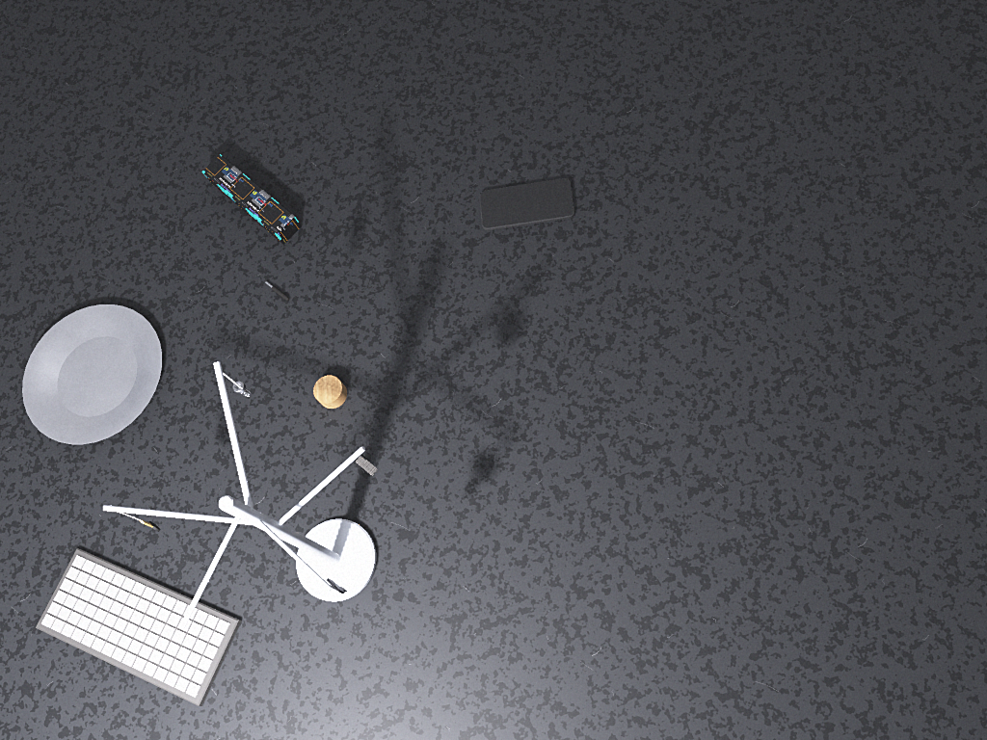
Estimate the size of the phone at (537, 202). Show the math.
Actual size ≈ 15.3 cm
Endpoints: (481, 211), (573, 197)
Size in pixels = sqrt((573 - 481)^2 + (211 - 197)^2) = 93 px
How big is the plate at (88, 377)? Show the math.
Actual size ≈ 24.9 cm
Endpoints: (37, 429), (146, 320)
Size in pixels = sqrt((146 - 37)^2 + (429 - 320)^2) = 154 px
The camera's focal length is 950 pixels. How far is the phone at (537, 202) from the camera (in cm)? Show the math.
Distance from the camera = focal length * actual size / size in pixels = 950 * 15.3 / 93 = 156.3 cm
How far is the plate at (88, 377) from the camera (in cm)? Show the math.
Distance from the camera = focal length * actual size / size in pixels = 950 * 24.9 / 154 = 153.6 cm
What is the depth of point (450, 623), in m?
1.372
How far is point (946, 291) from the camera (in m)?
1.425
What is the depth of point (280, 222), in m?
1.611
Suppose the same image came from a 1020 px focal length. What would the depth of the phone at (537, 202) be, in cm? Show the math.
Distance from the camera = focal length * actual size / size in pixels = 1020 * 15.3 / 93 = 167.8 cm
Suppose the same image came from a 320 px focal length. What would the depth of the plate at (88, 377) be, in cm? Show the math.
Distance from the camera = focal length * actual size / size in pixels = 320 * 24.9 / 154 = 51.7 cm
